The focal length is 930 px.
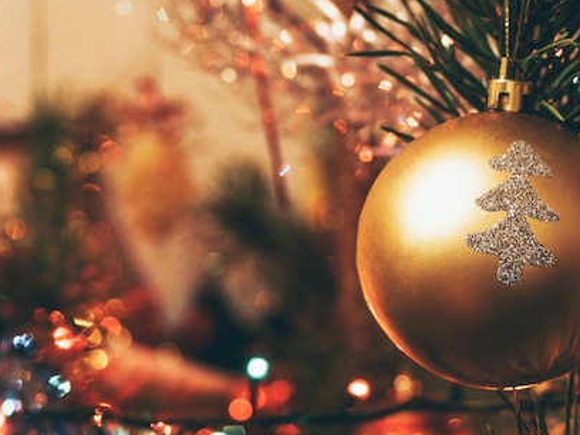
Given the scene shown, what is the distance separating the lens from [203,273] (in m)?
1.22

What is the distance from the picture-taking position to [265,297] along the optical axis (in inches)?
41.6

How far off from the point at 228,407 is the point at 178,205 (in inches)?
18.3

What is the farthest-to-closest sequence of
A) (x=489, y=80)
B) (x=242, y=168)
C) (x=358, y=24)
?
(x=242, y=168) > (x=358, y=24) > (x=489, y=80)

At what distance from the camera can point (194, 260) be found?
124 centimetres

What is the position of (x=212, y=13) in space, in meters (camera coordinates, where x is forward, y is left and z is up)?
(0.59, 0.05, 0.13)

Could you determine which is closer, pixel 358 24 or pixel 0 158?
pixel 358 24

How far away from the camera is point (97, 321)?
59cm

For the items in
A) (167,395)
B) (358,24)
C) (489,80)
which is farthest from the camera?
(167,395)

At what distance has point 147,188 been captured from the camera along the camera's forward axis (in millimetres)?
1080

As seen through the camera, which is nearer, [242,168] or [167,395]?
[167,395]

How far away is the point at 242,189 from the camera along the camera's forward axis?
1.05 m

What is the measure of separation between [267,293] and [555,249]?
81 cm

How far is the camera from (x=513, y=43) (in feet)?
0.95

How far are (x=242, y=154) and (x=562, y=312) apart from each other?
996mm

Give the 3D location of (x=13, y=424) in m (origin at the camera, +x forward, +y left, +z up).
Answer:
(0.43, 0.13, -0.10)

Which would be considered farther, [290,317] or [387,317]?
[290,317]

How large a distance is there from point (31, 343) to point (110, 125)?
24.7 inches

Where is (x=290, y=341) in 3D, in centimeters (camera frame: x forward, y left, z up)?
(80, 0, -11)

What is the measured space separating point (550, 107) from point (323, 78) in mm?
300

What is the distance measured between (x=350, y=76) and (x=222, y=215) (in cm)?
53

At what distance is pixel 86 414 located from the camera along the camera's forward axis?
0.43m

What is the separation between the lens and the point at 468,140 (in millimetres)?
266
